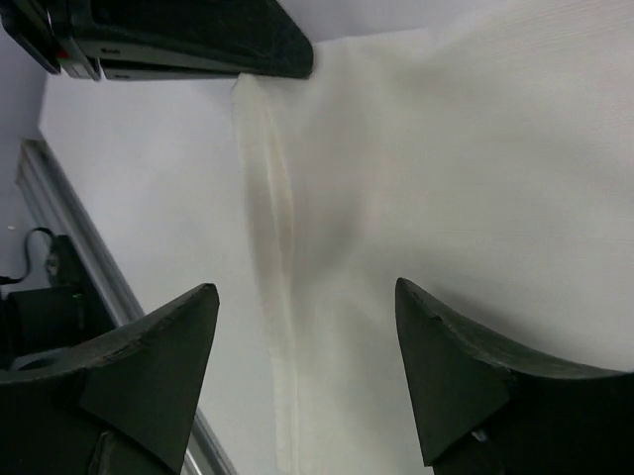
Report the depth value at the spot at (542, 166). Close to 13.7 cm.
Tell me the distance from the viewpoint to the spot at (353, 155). Looks like 19.4 cm.
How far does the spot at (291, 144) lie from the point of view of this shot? 22.2 cm, roughly.
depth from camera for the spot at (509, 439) It's 6.1 cm away.
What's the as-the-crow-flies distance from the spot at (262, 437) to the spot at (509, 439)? Somewhere around 22.1 cm.
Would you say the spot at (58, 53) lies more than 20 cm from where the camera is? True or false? False.
